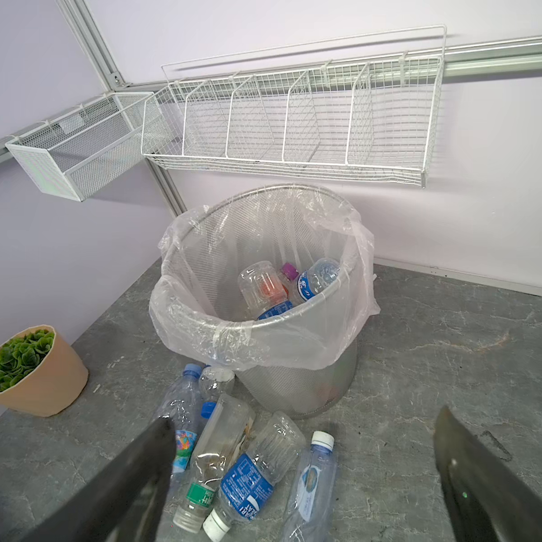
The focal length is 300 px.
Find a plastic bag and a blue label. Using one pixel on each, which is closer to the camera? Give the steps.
Plastic bag: at (282, 222), depth ≈ 51.5 cm
Blue label: at (246, 490), depth ≈ 40.4 cm
Compare the depths: 40.4 < 51.5
Answer: blue label
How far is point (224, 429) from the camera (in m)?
0.47
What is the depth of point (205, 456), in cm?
45.1
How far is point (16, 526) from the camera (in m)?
0.48
